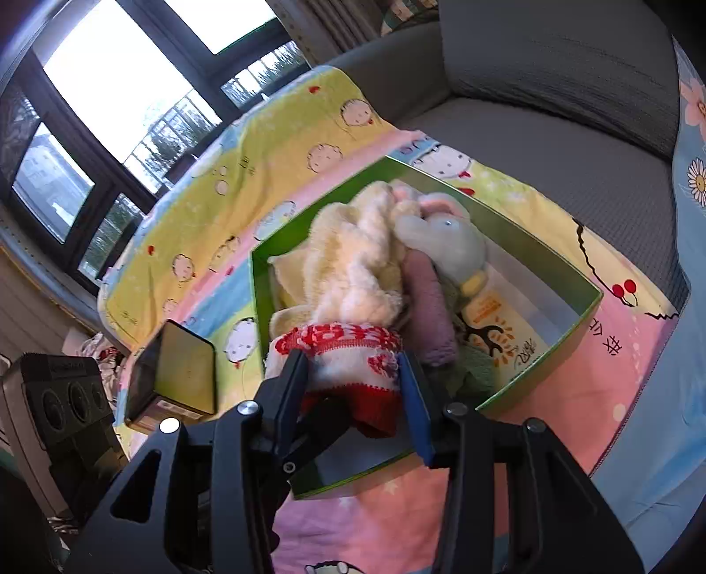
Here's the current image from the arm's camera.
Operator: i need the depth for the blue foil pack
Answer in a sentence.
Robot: I don't see a blue foil pack.
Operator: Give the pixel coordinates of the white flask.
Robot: This image doesn't seem to have a white flask in it.
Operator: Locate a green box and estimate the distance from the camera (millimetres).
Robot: (552, 349), 101 mm
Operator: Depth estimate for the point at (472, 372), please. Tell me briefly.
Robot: About 145 mm from the camera.
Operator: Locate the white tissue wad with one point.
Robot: I can't find the white tissue wad in this picture.
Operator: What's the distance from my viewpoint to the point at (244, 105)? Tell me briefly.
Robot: Around 966 mm.
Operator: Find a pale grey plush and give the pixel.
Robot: (446, 239)
